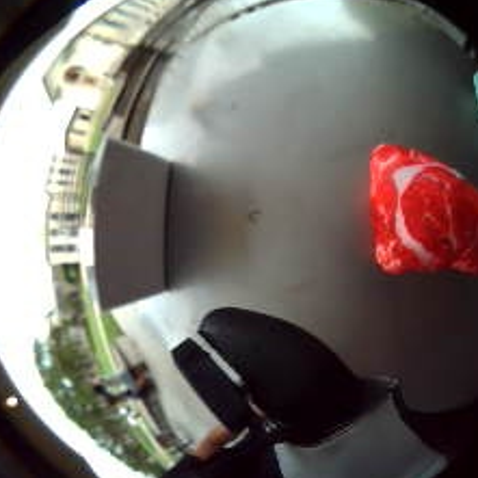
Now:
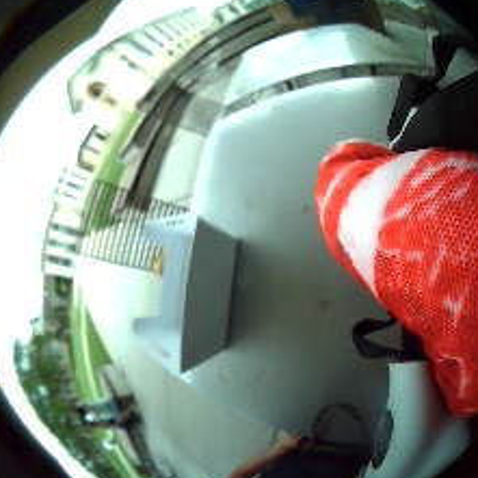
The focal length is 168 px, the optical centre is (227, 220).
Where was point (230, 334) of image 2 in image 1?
[170, 279]
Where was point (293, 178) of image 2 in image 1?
[222, 84]
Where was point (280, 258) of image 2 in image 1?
[205, 176]
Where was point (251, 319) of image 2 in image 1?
[184, 258]
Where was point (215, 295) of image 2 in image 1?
[139, 230]
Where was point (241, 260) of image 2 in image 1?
[173, 189]
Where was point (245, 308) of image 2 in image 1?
[178, 245]
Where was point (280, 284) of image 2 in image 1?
[205, 209]
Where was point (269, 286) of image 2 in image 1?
[196, 214]
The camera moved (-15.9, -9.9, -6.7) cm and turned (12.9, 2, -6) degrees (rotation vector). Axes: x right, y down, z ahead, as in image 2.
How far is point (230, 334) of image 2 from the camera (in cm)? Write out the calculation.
In image 1: (170, 279)
Lens distortion: too large to triangulate
Depth by eye ≈ 36.9 cm
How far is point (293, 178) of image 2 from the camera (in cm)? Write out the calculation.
In image 1: (222, 84)
Lens distortion: too large to triangulate
Depth by eye ≈ 39.5 cm
